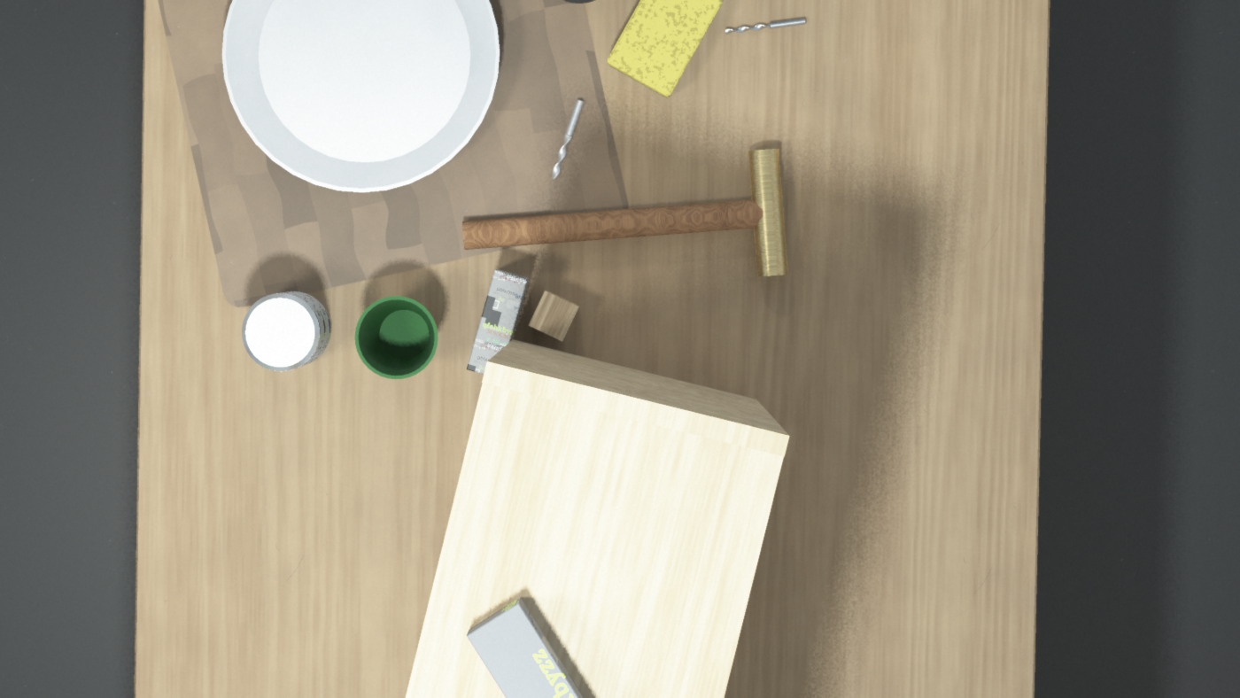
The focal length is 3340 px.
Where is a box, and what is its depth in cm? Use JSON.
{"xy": [498, 317], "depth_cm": 286.5}
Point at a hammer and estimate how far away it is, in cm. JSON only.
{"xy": [659, 221], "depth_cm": 291.0}
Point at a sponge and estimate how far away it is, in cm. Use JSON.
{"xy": [662, 41], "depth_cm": 289.1}
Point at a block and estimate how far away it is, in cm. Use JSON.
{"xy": [554, 315], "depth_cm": 289.7}
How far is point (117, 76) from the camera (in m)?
3.58
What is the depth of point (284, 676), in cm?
294.8
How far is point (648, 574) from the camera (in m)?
2.38
